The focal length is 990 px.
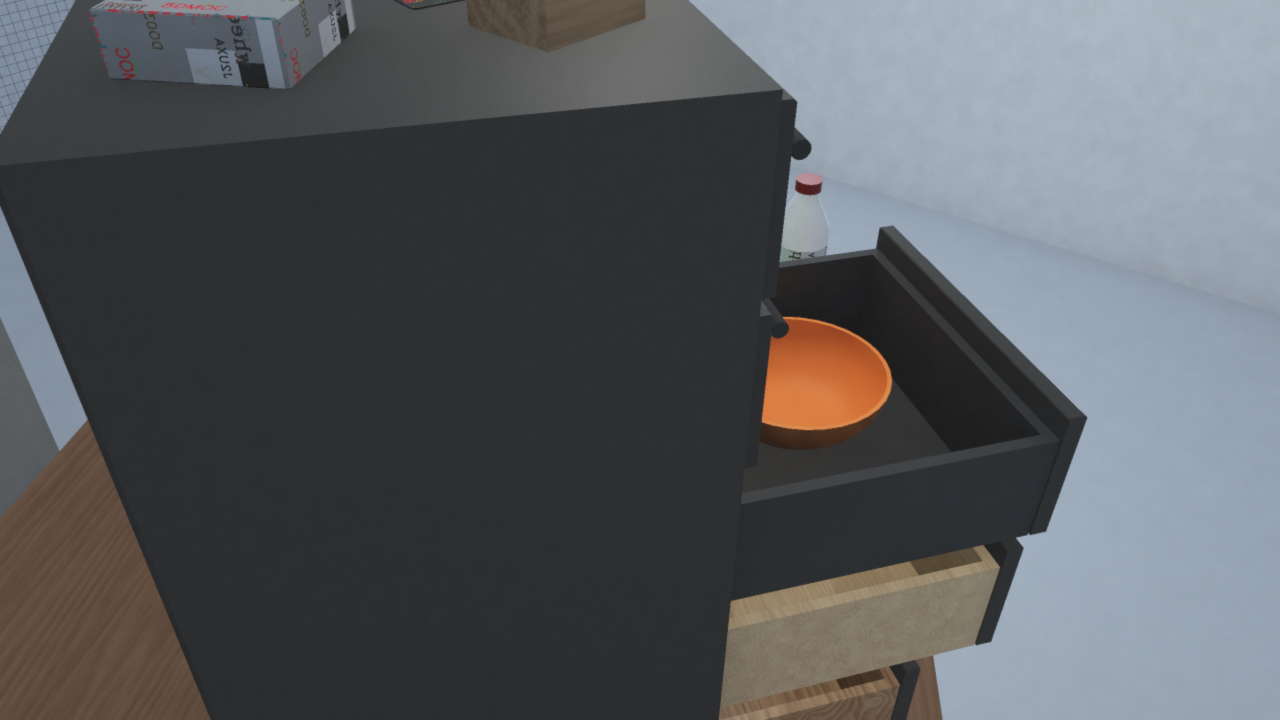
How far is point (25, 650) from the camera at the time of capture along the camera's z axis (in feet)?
2.715

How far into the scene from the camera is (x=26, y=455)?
2.101m

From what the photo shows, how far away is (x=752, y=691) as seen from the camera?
66.1 cm

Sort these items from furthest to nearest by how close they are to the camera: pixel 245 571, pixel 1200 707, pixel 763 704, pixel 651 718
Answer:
1. pixel 1200 707
2. pixel 763 704
3. pixel 651 718
4. pixel 245 571

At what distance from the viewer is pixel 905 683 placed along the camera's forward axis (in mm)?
706

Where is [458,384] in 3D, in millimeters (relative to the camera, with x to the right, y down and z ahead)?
(-80, 11, 435)

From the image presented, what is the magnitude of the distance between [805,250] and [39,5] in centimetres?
359.0

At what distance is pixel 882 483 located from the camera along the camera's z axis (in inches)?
22.58

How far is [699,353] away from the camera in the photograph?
0.463 metres

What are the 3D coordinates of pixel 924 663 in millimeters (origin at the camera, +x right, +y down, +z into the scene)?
(238, 254, 829)

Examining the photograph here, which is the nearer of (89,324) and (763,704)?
(89,324)

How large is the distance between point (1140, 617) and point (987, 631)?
59.65 inches

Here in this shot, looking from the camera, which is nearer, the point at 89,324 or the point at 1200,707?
the point at 89,324

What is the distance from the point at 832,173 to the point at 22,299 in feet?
8.515

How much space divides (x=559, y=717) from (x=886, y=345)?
37.5cm

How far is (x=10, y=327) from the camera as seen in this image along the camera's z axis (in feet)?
8.954

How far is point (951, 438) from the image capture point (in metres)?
0.702

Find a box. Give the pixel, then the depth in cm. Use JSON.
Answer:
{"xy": [219, 39], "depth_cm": 38.0}
